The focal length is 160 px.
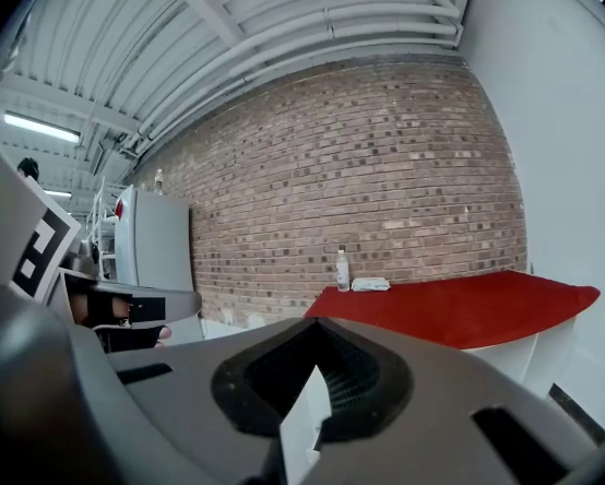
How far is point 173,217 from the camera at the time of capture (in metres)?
1.245

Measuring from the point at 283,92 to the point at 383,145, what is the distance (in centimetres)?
99.3

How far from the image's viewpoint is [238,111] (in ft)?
4.224

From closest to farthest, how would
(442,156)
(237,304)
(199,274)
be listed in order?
(442,156) → (237,304) → (199,274)

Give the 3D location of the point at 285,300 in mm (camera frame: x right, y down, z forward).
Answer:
(-122, 411, 1135)

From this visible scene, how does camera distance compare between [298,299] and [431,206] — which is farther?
[298,299]

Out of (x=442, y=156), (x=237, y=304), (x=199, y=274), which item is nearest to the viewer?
(x=442, y=156)

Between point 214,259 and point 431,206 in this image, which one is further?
point 214,259

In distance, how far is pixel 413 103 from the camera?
2.569 feet

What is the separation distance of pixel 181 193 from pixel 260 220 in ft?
3.653

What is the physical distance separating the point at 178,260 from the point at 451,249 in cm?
202.4

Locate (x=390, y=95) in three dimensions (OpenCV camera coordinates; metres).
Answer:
(0.601, -1.042, 0.835)

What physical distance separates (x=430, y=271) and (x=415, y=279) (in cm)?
10.4

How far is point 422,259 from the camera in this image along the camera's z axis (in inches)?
32.37

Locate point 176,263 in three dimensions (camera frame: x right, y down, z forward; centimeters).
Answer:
(-108.9, 18.6, 125.7)

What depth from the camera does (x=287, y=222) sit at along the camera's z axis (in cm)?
111.4

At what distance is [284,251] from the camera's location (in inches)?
44.38

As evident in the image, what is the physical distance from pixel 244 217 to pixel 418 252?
122.2cm

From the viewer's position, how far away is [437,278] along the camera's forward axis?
0.788 meters

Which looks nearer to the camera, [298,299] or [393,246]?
[393,246]

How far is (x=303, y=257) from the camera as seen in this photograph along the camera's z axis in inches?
42.54

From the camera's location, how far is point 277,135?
113.6 cm

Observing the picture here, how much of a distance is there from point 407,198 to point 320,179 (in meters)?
0.553
